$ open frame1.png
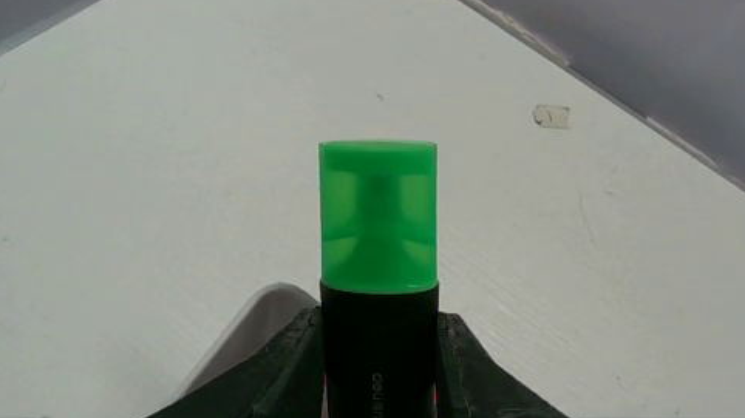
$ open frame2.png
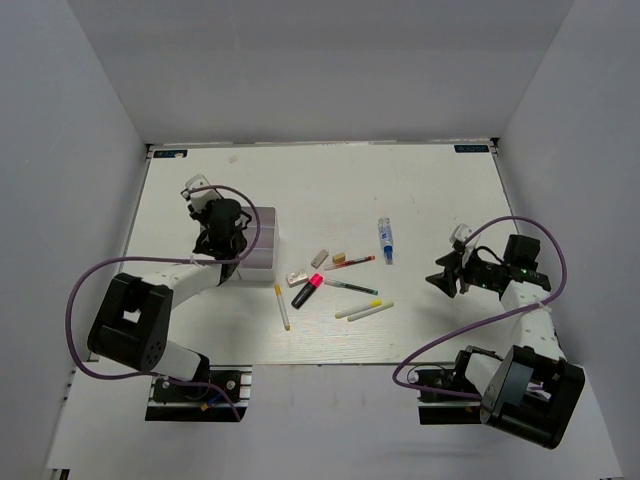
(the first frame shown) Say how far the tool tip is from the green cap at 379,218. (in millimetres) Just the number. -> 36
